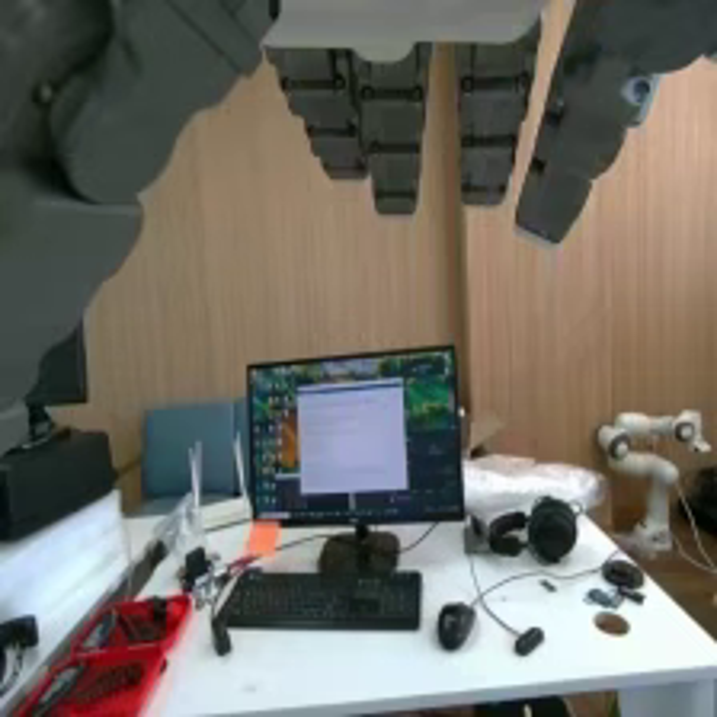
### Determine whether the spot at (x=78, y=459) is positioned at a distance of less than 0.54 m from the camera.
nope

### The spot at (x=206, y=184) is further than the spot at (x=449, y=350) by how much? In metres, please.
~1.60 m

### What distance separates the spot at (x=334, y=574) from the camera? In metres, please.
~1.02 m

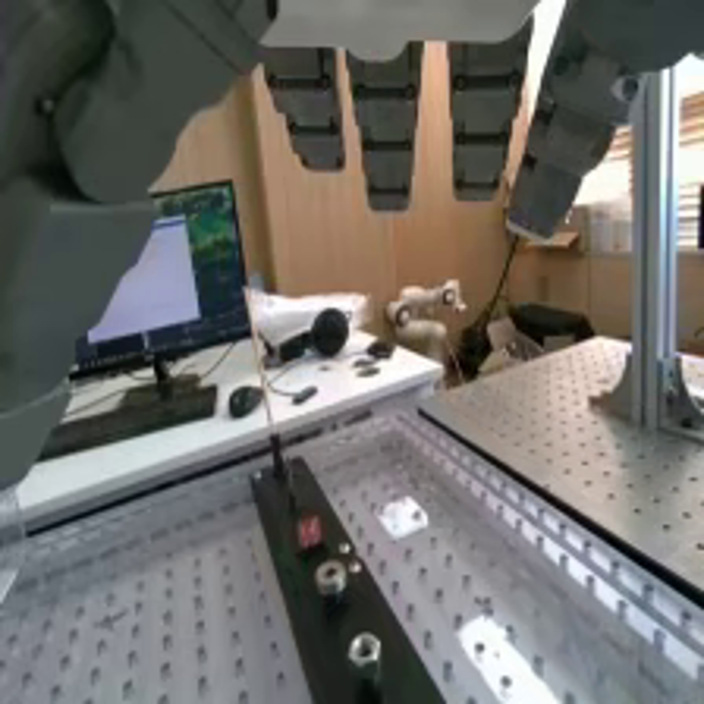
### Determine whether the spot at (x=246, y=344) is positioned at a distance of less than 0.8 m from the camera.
nope

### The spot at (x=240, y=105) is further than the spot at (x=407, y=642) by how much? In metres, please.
~2.39 m

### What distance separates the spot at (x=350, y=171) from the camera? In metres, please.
~2.73 m

